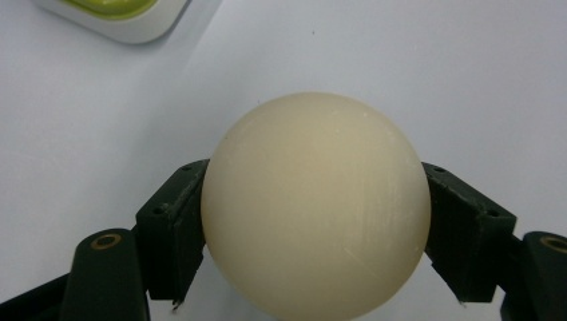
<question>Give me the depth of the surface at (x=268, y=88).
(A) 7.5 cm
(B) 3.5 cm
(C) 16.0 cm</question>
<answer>(C) 16.0 cm</answer>
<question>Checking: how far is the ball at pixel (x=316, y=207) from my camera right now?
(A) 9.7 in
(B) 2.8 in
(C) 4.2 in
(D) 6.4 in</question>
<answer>(B) 2.8 in</answer>
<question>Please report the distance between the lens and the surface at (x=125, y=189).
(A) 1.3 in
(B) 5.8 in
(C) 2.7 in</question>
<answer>(B) 5.8 in</answer>
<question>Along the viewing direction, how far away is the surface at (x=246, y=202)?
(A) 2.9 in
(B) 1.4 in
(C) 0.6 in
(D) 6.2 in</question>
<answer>(A) 2.9 in</answer>
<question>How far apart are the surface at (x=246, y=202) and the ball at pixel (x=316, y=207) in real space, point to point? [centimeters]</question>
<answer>1.8 cm</answer>
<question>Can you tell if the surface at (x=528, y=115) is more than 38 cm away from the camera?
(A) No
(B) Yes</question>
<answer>(A) No</answer>
